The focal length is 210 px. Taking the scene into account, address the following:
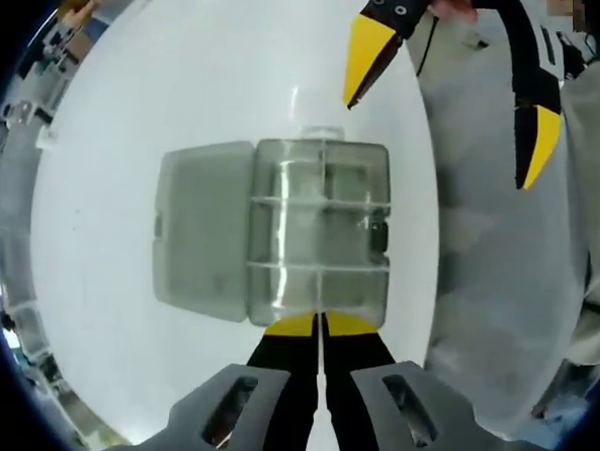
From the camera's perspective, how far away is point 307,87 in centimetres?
22.7

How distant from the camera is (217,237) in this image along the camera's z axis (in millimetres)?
204

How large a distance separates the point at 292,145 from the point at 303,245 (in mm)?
98

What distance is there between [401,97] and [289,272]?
255 millimetres

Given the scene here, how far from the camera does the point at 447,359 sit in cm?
18.6

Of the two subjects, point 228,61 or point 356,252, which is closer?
point 356,252

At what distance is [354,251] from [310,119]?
15.5cm

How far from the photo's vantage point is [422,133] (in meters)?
0.22

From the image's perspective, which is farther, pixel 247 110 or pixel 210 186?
pixel 247 110

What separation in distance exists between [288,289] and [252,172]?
12.0cm

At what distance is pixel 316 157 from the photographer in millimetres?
205

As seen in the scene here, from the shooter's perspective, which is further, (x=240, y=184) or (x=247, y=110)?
(x=247, y=110)

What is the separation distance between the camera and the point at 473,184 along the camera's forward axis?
19.2 centimetres

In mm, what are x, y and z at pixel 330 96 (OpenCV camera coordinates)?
(34, -155, 225)

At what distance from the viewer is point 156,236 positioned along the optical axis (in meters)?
0.20

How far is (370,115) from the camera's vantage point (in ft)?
0.73

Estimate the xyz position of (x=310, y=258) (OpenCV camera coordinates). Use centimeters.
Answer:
(1.0, 3.4, 21.5)
